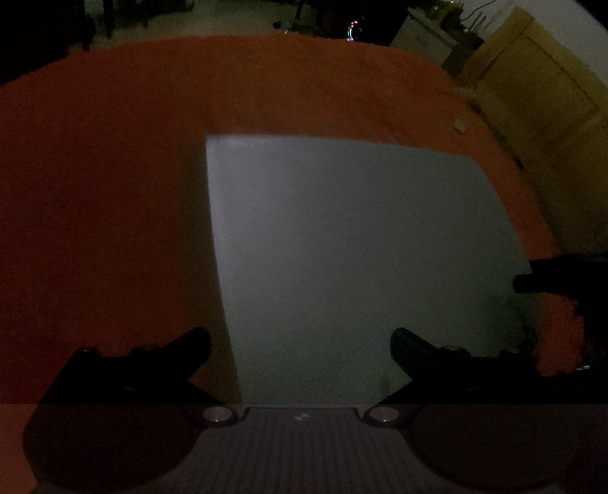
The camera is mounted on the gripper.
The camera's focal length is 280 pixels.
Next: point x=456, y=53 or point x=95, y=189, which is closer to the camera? point x=95, y=189
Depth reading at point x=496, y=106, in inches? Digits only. 29
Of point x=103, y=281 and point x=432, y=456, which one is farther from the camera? point x=103, y=281
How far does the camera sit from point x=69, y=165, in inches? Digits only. 12
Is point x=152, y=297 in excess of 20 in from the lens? no
